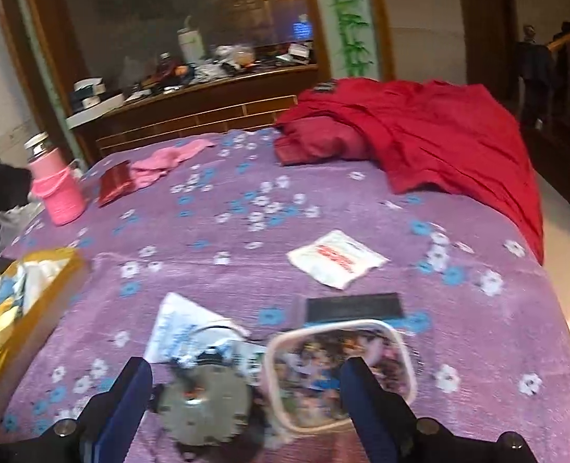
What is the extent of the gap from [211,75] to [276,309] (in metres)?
1.126

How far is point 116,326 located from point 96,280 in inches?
3.85

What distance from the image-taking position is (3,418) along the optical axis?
0.611 ft

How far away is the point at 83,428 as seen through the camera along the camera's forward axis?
5.8 centimetres

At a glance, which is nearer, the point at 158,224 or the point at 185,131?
the point at 158,224

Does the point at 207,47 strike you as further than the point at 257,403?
Yes

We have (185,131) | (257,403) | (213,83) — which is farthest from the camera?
(185,131)

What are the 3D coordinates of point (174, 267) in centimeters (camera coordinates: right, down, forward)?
(-12.7, 4.0, 35.3)

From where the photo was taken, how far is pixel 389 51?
104.4cm

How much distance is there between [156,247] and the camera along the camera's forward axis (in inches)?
15.60

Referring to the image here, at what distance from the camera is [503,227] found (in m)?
0.325

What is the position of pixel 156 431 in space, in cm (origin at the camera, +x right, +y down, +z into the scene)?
(-9.5, 15.0, 19.3)

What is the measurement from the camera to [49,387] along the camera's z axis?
22.5cm

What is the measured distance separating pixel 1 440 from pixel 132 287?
0.776ft

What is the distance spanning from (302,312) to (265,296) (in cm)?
4.3

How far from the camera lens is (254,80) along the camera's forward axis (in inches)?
44.53

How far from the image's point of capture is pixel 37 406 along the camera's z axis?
0.205 metres

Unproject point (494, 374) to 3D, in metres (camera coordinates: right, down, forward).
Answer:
(0.167, 0.101, 0.192)

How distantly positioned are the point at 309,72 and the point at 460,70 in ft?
12.376

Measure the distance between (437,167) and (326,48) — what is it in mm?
886

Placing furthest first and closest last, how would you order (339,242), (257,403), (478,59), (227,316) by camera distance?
(478,59) > (339,242) > (227,316) > (257,403)

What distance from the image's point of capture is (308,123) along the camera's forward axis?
0.515 meters

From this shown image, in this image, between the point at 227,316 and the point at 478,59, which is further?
the point at 478,59
